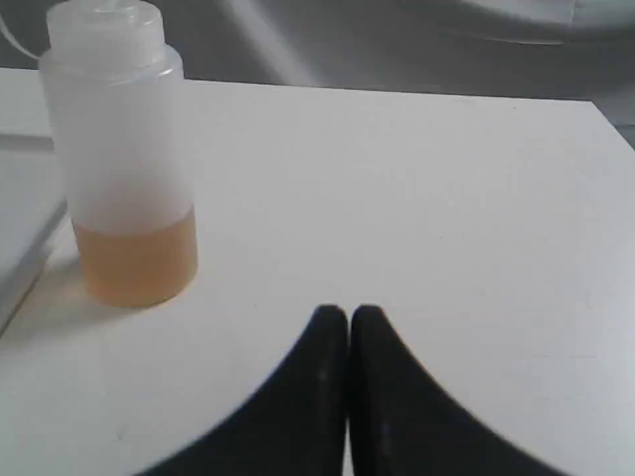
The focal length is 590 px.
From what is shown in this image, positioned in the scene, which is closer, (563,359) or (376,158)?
(563,359)

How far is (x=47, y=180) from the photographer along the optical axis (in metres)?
0.478

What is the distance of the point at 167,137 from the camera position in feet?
1.095

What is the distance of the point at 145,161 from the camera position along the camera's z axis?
33.0cm

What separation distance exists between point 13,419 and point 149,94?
17.9 cm

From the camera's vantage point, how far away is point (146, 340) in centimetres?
35.6

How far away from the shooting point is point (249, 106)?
62.5 centimetres

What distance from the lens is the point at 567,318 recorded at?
1.311 ft

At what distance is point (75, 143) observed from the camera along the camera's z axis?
0.319 meters

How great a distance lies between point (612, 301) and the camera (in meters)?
0.420

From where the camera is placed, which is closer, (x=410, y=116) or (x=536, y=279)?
(x=536, y=279)

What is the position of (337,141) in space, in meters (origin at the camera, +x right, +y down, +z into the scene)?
(0.020, -0.095, 0.581)

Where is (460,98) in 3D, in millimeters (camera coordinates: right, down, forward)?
(172, -168, 703)

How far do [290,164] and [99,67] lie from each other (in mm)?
252

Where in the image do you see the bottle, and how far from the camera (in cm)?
(118,159), 32.4 cm

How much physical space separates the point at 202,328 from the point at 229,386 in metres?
0.048

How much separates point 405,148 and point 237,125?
16.8cm
